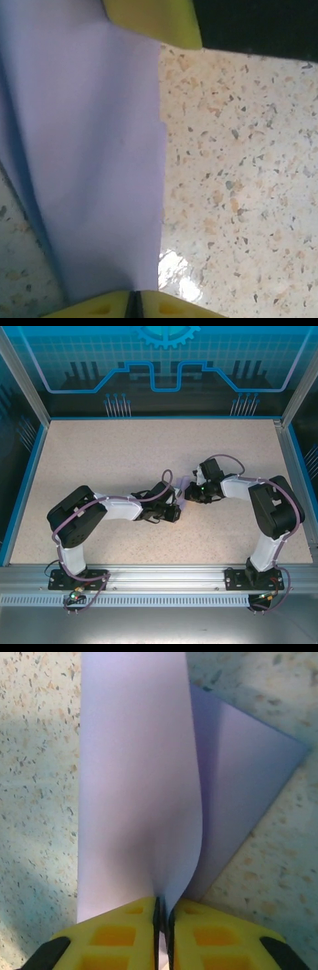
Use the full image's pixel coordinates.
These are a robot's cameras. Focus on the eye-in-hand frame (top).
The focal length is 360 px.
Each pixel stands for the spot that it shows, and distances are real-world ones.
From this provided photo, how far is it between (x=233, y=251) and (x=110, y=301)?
0.154 ft

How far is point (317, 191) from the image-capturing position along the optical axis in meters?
0.131

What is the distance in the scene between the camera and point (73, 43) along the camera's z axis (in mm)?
89

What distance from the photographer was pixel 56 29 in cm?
8.7

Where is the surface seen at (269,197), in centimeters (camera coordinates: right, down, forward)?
(3.6, 1.3, 12.0)

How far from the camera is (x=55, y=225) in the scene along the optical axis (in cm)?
8.4

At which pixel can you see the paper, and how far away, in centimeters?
(83, 123), 9.0 centimeters

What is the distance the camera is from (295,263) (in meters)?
0.124

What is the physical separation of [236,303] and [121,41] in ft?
0.278

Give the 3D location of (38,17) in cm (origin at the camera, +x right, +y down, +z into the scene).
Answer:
(-2.9, -3.4, 8.4)

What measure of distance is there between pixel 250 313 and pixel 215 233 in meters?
0.030

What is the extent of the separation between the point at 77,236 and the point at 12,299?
2.1cm

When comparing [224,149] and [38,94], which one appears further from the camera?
[224,149]

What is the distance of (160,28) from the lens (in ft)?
0.229

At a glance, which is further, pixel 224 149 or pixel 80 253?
pixel 224 149

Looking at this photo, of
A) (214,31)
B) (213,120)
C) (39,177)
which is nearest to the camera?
(214,31)

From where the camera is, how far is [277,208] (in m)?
0.121

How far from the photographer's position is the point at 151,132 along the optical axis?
9.9 cm
